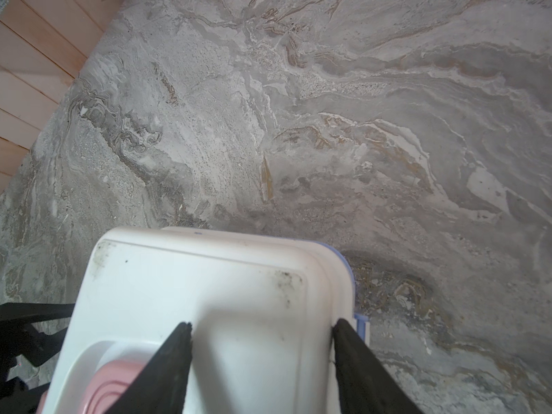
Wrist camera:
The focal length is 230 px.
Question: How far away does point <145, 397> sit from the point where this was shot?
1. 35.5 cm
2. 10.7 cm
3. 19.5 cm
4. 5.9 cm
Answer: 4.

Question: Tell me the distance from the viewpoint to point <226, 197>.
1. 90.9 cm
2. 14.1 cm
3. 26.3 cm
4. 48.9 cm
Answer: 3.

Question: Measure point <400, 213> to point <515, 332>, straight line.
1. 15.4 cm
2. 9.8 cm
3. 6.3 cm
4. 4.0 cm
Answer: 2.

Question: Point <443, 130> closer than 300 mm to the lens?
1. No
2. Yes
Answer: 2.

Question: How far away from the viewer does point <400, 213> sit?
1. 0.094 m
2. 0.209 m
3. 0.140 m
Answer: 2.

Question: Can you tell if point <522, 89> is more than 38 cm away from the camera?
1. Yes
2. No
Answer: 2.

